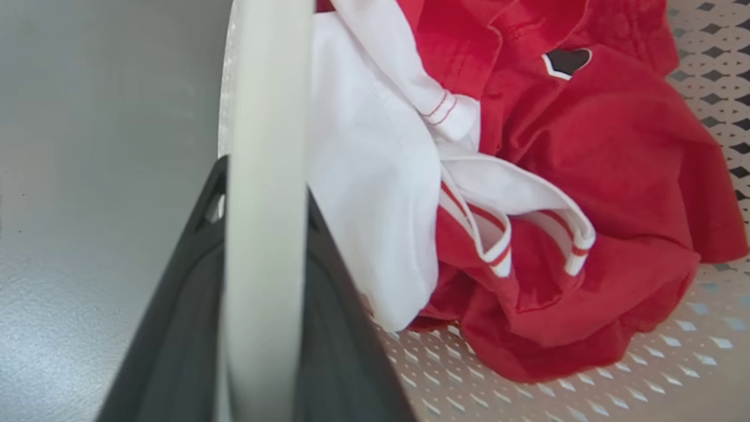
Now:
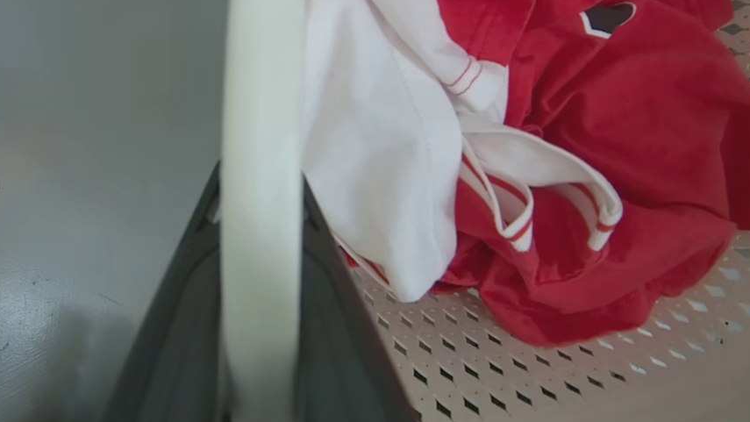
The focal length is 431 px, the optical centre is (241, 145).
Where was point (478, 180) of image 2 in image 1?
moved
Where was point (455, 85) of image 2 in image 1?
moved
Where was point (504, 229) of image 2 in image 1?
moved
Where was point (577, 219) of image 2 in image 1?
moved
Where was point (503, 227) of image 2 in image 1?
moved
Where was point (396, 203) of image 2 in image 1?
moved
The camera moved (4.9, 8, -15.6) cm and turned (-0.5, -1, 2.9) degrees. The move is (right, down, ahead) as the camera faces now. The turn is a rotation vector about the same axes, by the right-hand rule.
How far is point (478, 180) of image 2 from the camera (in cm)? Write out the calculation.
In image 1: it moved, so can't triangulate
Depth by eye ≈ 15.7 cm
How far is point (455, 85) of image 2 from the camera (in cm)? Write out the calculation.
In image 1: it moved, so can't triangulate
Depth by eye ≈ 16.1 cm
